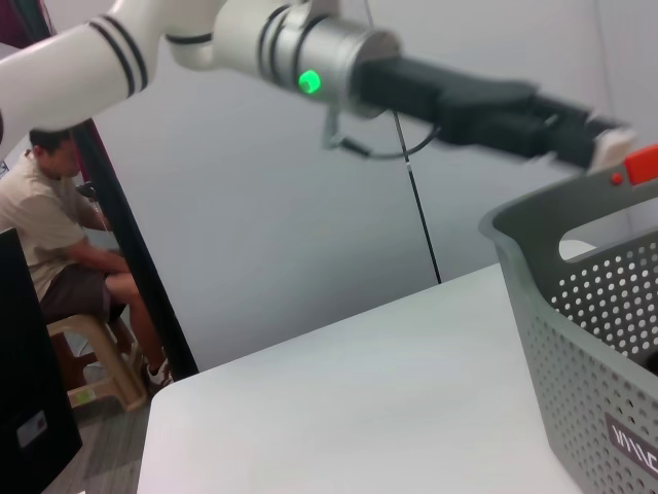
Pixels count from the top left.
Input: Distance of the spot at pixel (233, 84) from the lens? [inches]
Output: ~31.5 in
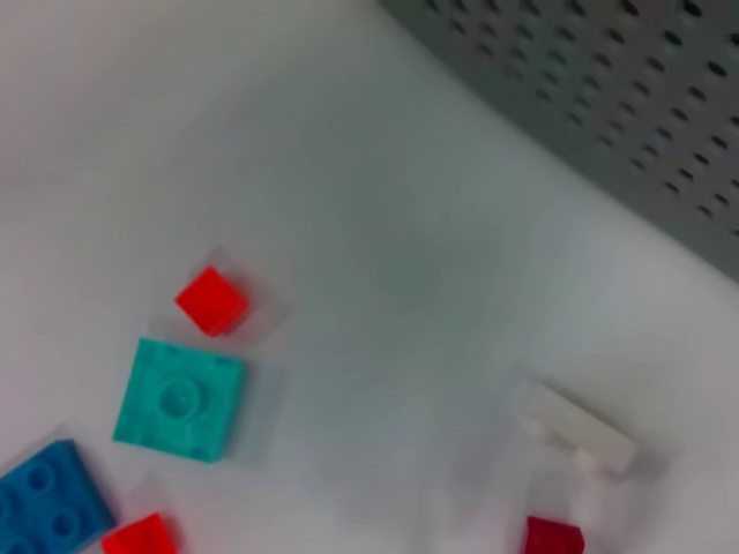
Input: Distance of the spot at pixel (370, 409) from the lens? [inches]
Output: ~8.5 in
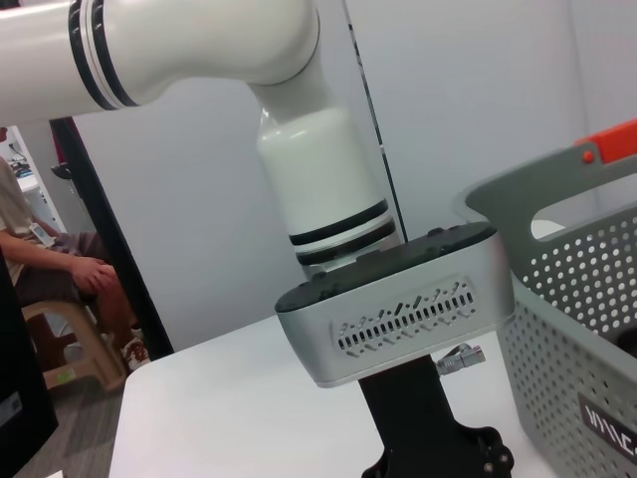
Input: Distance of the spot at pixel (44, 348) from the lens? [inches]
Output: ~88.1 in
